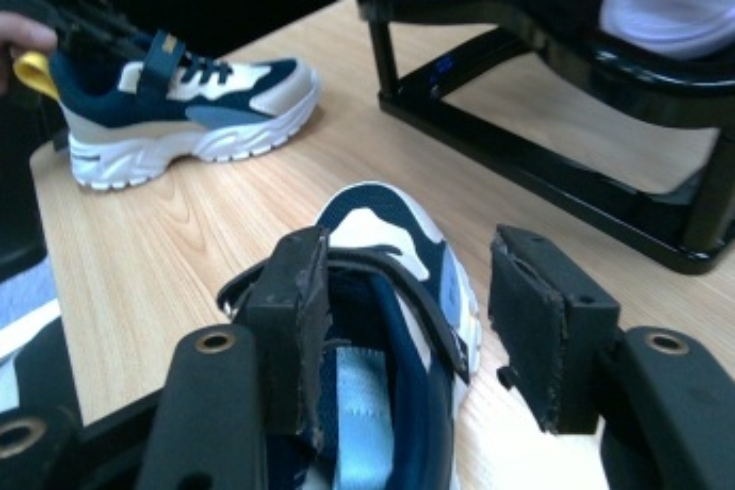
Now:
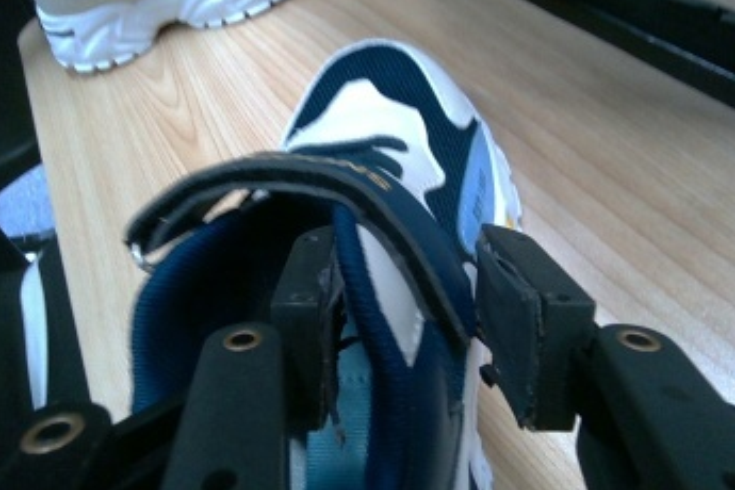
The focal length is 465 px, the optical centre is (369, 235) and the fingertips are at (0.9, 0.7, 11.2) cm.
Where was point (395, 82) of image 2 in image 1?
[387, 210]
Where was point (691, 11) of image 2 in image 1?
[581, 174]
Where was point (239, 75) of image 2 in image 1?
[244, 199]
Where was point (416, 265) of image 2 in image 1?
[425, 314]
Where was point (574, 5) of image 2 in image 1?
[505, 165]
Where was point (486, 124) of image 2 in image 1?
[449, 244]
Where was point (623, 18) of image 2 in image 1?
[538, 175]
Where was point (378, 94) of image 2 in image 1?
[376, 218]
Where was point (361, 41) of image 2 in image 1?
[360, 182]
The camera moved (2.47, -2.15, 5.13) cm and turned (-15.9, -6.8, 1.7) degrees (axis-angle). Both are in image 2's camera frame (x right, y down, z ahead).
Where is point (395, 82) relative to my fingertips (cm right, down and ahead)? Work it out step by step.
Same point in image 1: (387, 210)
Lens distortion: small
Without the rotation = (387, 210) rotated by (15.9, 6.8, -1.7) degrees = (443, 72)
Disparity in x = 443 - 395 = 48 px
Pixels from centre = 443 - 369 = 74 px
Depth = (focal length · move right - pixels from centre · move ahead) / disparity = (465 · 2.47 - 74 · 5.13) / 48 = (1148.55 - 379.62) / 48 = 768.93 / 48 = 16.0 cm
Right of the camera = (x - centre x) · depth / focal length = (395 - 369) · 16.0 / 465 = 0.9 cm
Down from the camera = (y - centre y) · depth / focal length = (82 - 235) · 16.0 / 465 = -5.3 cm
Offset = (right, down, depth) - fingertips = (0.9, -5.3, 16.0) - (0.9, 0.7, 11.2) = (0.0, -6.0, 4.8) cm
Between the fingers? no
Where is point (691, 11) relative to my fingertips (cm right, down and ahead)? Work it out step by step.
Same point in image 1: (581, 174)
Lens distortion: small, but there's too little parallax to triangulate reliably
Estimated depth ≈ 18.5 cm
Right of the camera ≈ 13.0 cm
Down from the camera ≈ -9.0 cm
Offset = (right, down, depth) - fingertips = (13.0, -9.0, 18.5) - (0.9, 0.7, 11.2) = (12.1, -9.7, 7.3) cm
Between the fingers? no
